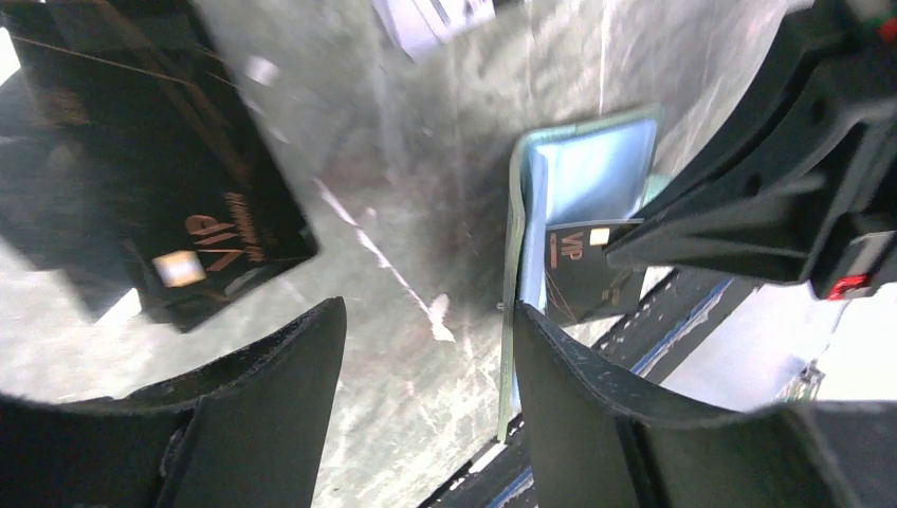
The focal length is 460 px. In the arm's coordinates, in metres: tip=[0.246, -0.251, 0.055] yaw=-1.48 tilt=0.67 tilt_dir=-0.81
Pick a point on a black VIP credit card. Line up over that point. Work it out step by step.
Black VIP credit card: pixel (592, 291)
Spot straight below the gripper: (373, 253)
Error right in the picture ≈ 0.114 m
Error up in the picture ≈ -0.045 m
Picture right, in the arm's axes = (cos(yaw), sin(yaw)) = (cos(-1.48), sin(-1.48)) = (0.091, -0.996)
Picture up, in the arm's axes = (-sin(yaw), cos(yaw)) = (0.996, 0.091)
Move = error right × picture right + error up × picture up = 0.114 × (0.091, -0.996) + (-0.045) × (0.996, 0.091) = (-0.034, -0.118) m
Target = tip + move = (0.246, -0.251) + (-0.034, -0.118) = (0.212, -0.369) m
Distance to move = √((-0.034)² + (-0.118)²) = 0.123 m
Lined up before the move (within 0.02 m)? 0.123 ≥ 0.02, so no
